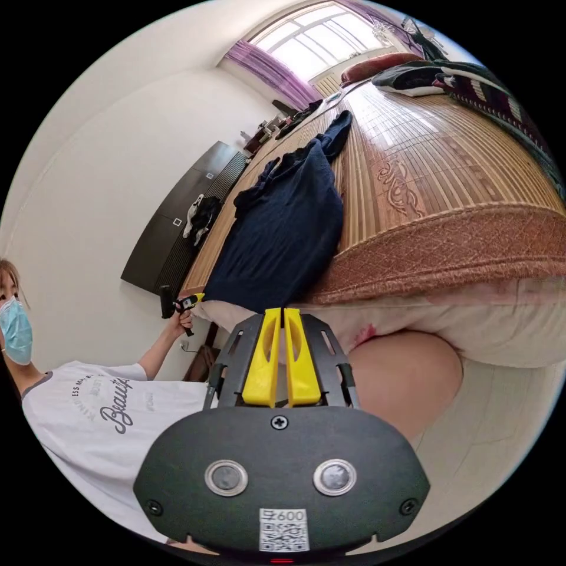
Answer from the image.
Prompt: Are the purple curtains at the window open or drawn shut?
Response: Open

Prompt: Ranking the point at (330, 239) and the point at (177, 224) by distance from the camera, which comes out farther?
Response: point at (177, 224)

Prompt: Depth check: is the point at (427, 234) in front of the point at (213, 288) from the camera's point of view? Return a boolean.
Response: true

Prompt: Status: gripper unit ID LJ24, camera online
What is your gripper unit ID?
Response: My gripper unit ID is LJ24.

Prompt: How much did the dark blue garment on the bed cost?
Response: Can't tell from the photo

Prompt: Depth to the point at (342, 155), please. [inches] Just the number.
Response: 12.1

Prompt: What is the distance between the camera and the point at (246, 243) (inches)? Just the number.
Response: 18.4

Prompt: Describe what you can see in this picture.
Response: A gripper with yellow fingers faces a bed with a dark blue garment on a striped mat, while a person in a face mask and white T-shirt holds another yellow-tipped device at the left.

